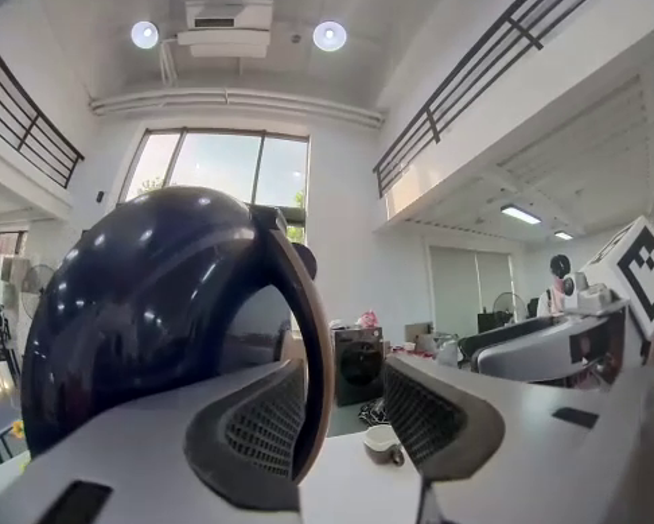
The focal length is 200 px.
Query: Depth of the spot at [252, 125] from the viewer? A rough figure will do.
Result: 3.57 meters
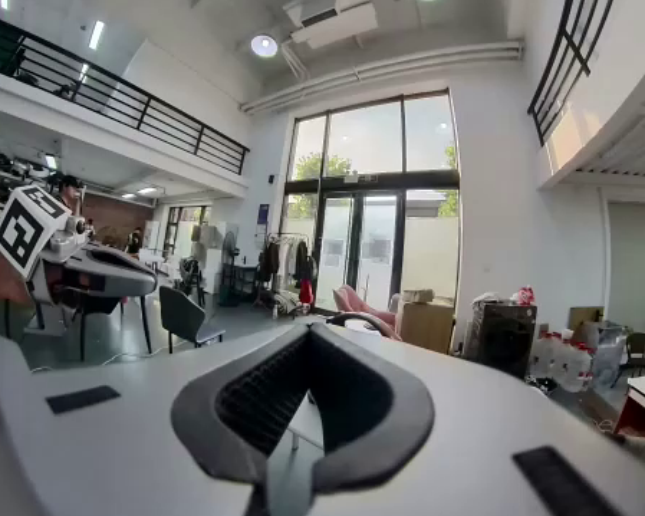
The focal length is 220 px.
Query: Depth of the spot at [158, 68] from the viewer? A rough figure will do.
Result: 2.76 meters
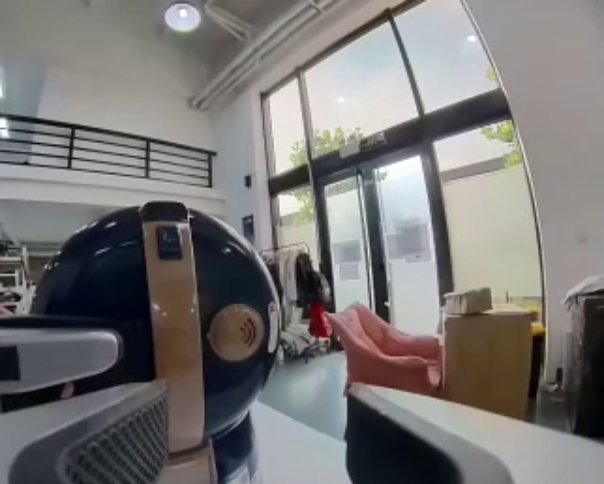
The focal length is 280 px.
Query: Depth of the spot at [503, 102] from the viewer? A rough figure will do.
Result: 2.49 meters
